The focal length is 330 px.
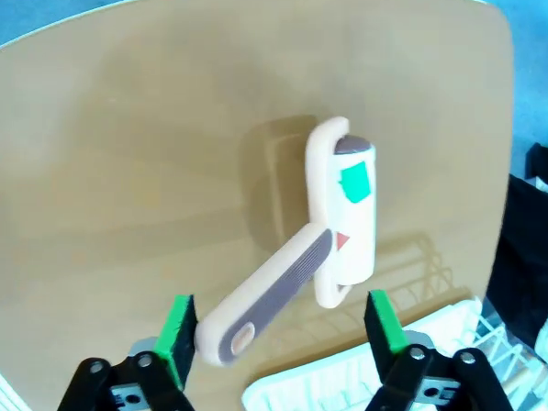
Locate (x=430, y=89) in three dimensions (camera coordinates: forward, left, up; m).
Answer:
(0.246, -0.131, 0.098)

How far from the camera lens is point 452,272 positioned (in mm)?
334

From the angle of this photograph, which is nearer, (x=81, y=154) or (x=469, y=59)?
(x=81, y=154)

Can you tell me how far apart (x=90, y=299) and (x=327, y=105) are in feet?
0.78

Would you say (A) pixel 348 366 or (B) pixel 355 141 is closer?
(B) pixel 355 141

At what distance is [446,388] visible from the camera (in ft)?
0.28

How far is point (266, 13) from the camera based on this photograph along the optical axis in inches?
7.68

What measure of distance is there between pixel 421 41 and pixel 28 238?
13.52 inches

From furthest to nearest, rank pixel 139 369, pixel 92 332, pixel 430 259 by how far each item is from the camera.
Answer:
pixel 430 259, pixel 92 332, pixel 139 369

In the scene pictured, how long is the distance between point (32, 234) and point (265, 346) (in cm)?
22.6

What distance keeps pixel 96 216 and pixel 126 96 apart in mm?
86

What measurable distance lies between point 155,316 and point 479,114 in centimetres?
34.6

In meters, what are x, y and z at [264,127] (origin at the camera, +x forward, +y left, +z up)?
(0.224, 0.006, 0.053)

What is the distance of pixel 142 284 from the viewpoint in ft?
0.79

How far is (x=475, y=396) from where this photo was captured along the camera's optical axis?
0.07 m

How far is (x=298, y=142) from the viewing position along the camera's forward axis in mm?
234

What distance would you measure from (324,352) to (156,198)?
232 mm

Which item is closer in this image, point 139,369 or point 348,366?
point 139,369

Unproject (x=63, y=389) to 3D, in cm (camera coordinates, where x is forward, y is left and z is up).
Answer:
(25.6, 21.7, -18.8)

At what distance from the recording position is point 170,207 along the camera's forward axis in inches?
8.89

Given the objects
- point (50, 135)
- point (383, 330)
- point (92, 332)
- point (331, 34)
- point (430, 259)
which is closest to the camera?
point (383, 330)

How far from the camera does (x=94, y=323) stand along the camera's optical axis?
0.787ft

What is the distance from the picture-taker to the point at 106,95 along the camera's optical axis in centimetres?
18.7
